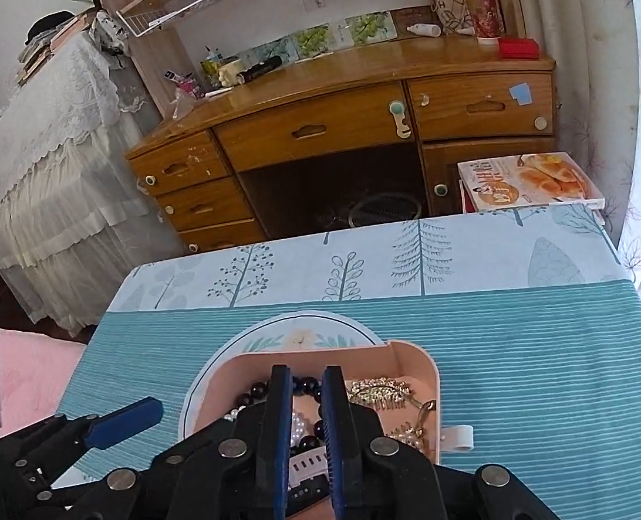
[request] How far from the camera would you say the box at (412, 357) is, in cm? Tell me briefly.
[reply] Estimated at 25.3 cm.
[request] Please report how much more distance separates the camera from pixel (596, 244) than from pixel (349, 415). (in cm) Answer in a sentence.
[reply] My estimate is 22.8 cm.
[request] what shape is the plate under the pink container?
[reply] round
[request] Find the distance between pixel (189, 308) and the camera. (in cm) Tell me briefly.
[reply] 41.5 cm.
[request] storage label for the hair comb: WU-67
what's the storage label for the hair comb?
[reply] WU-67
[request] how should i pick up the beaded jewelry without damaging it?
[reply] grip it gently and don't tug
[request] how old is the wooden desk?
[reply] can't tell from the photo
